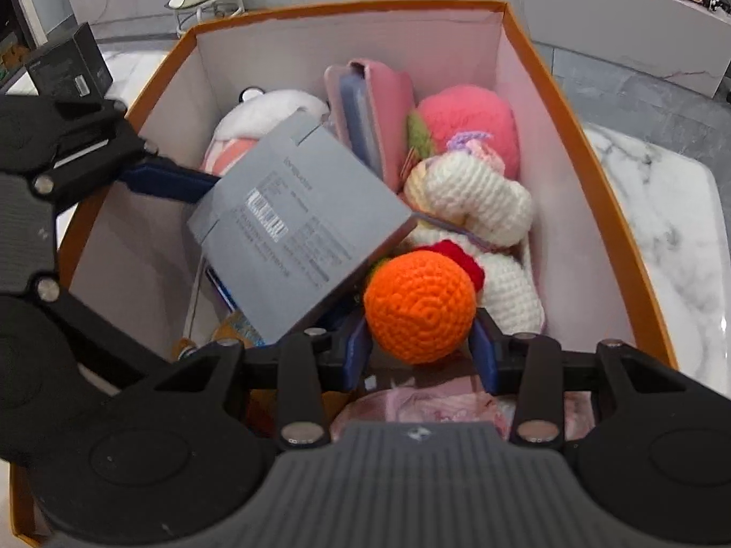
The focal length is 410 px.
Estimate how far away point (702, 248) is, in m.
0.262
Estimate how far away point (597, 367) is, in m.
0.084
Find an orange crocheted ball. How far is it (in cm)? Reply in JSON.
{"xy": [417, 299], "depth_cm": 12.5}
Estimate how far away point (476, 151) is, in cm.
20.1
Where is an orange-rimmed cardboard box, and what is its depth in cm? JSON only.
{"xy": [129, 256], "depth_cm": 15.5}
